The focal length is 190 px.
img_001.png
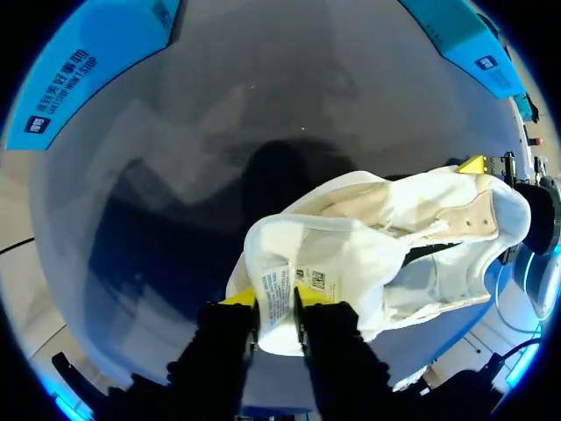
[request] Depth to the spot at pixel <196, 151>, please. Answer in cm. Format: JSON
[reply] {"result_cm": 14.0}
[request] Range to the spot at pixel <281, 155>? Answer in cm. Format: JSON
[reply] {"result_cm": 14.4}
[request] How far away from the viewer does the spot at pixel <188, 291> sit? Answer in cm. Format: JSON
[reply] {"result_cm": 15.8}
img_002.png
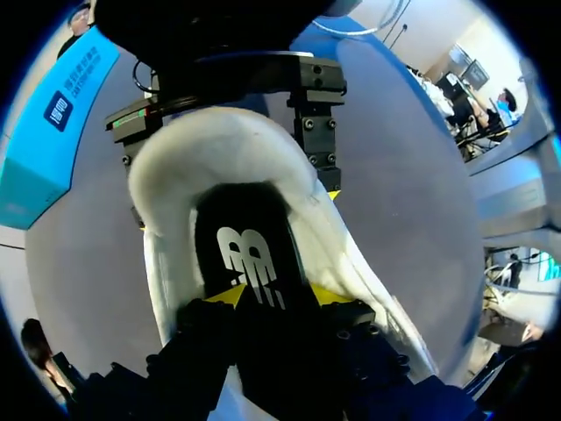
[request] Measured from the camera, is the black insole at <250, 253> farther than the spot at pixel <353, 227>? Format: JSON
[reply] {"result": false}
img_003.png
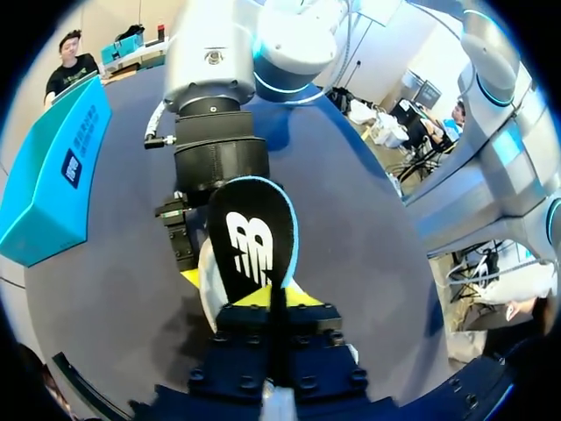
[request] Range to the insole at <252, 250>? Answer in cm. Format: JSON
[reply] {"result_cm": 11.6}
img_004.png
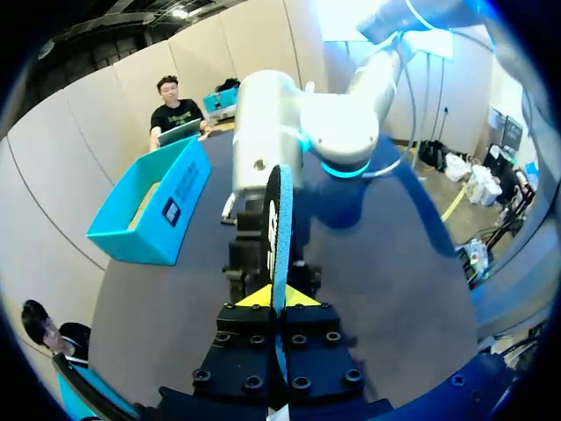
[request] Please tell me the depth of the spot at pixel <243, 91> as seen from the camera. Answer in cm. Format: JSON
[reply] {"result_cm": 22.2}
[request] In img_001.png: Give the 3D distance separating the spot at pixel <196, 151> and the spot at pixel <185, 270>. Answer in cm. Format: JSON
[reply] {"result_cm": 10.9}
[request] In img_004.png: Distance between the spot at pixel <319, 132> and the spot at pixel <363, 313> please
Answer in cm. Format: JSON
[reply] {"result_cm": 28.2}
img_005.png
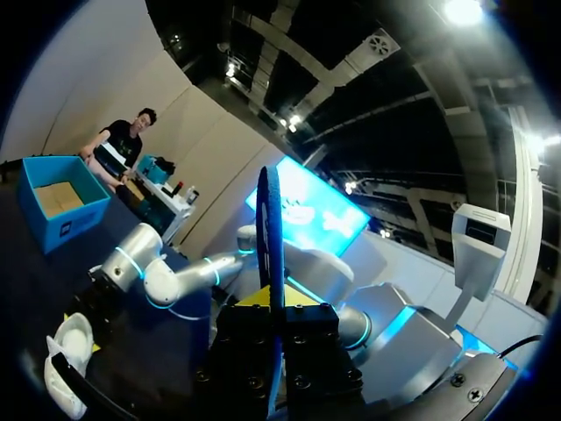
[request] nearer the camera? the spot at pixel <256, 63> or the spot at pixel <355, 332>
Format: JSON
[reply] {"result": "spot at pixel <355, 332>"}
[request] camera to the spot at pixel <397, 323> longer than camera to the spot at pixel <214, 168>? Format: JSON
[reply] {"result": false}
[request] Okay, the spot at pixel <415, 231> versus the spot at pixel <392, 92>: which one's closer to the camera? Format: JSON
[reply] {"result": "spot at pixel <392, 92>"}
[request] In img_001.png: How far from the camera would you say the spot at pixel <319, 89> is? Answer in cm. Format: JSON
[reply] {"result_cm": 13.6}
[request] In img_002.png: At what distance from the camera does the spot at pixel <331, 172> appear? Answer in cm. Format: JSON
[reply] {"result_cm": 9.8}
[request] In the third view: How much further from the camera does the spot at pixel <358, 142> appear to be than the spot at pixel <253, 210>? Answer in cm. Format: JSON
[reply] {"result_cm": 31.1}
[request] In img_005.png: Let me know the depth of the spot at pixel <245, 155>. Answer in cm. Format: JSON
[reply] {"result_cm": 212.5}
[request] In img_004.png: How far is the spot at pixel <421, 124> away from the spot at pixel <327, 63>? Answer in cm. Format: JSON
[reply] {"result_cm": 123.4}
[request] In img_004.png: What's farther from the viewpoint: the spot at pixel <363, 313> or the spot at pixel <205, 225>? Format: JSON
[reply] {"result": "spot at pixel <205, 225>"}
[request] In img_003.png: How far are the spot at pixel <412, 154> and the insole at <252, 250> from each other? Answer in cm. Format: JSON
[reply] {"result_cm": 232.4}
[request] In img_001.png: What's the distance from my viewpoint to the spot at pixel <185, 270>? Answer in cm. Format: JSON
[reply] {"result_cm": 15.5}
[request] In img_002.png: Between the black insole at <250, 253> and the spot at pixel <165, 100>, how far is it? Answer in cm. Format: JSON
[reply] {"result_cm": 9.5}
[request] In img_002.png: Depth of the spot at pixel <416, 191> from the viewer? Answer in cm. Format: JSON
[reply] {"result_cm": 17.3}
